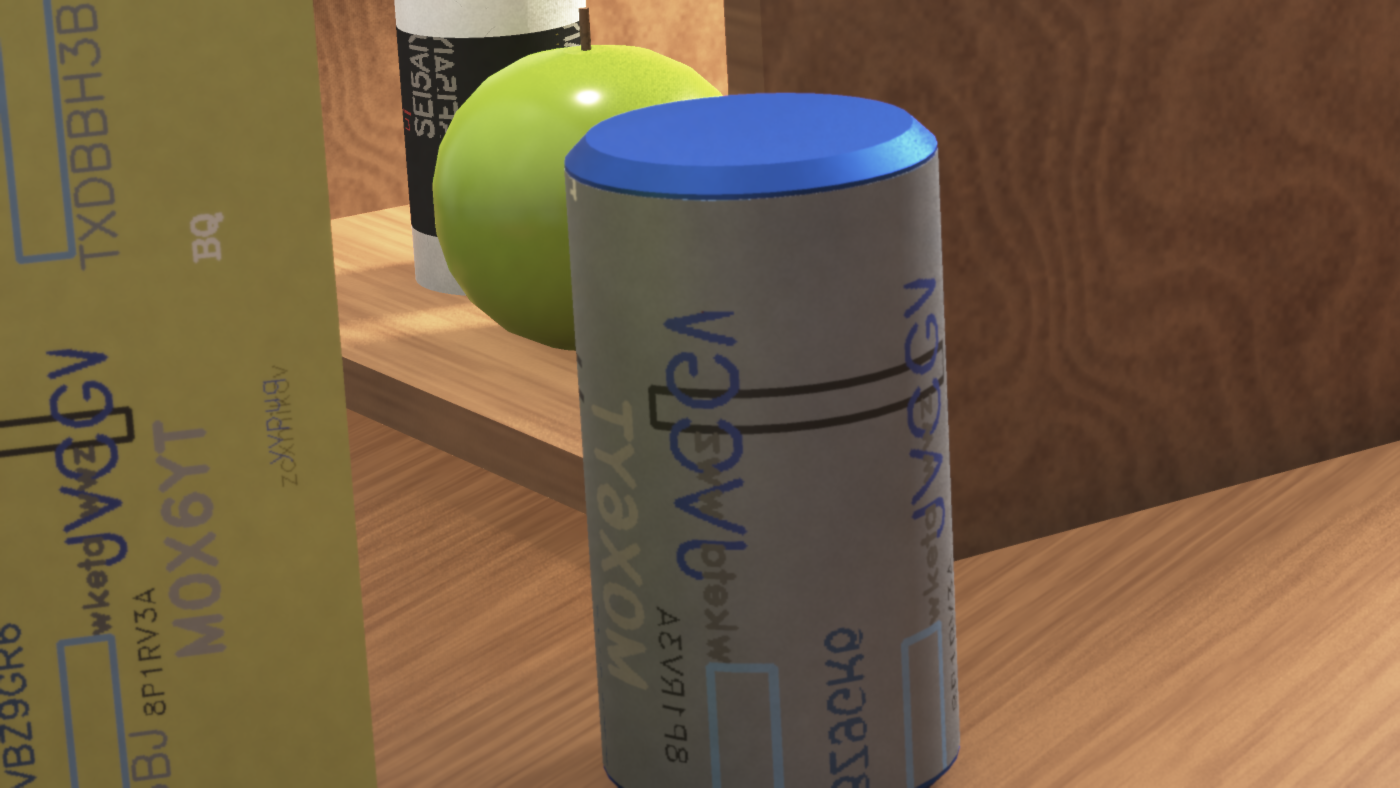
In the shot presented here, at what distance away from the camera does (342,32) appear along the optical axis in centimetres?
110.3

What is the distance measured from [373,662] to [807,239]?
175mm

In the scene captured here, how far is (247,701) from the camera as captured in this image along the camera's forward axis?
63.8cm

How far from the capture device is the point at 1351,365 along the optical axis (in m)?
0.892

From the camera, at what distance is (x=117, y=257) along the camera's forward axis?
0.614 meters

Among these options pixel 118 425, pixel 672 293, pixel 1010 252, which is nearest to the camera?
pixel 118 425

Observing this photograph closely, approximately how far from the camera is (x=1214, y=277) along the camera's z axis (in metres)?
0.864

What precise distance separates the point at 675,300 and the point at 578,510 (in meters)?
0.219

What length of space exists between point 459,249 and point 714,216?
0.932ft

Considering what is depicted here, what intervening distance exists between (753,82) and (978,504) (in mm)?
111

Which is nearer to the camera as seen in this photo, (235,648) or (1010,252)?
(235,648)

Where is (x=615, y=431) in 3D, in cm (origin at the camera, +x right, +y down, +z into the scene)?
(-1.5, 0.7, 69.0)

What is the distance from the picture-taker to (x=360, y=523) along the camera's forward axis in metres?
0.887

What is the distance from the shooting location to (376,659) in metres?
0.801

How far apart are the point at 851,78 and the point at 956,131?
0.030m

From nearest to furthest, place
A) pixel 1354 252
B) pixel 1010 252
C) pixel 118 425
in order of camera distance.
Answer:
pixel 118 425 < pixel 1010 252 < pixel 1354 252

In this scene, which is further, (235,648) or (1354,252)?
(1354,252)

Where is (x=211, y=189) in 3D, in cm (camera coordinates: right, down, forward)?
(-7.6, -3.2, 61.5)

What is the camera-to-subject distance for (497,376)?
94.9 cm

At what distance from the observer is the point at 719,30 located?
3.847 ft

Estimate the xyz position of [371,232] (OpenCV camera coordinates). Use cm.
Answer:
(-9.1, -4.5, 109.7)

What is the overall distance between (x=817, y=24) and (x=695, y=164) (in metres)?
0.128
